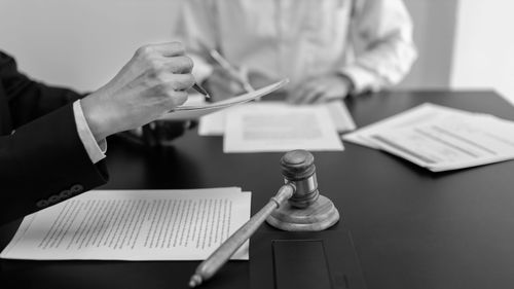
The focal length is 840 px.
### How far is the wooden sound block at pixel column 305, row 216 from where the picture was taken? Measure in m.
around 1.129 m

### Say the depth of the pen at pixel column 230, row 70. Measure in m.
around 1.713 m

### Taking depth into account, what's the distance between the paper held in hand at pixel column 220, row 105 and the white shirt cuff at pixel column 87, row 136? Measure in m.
around 0.192 m

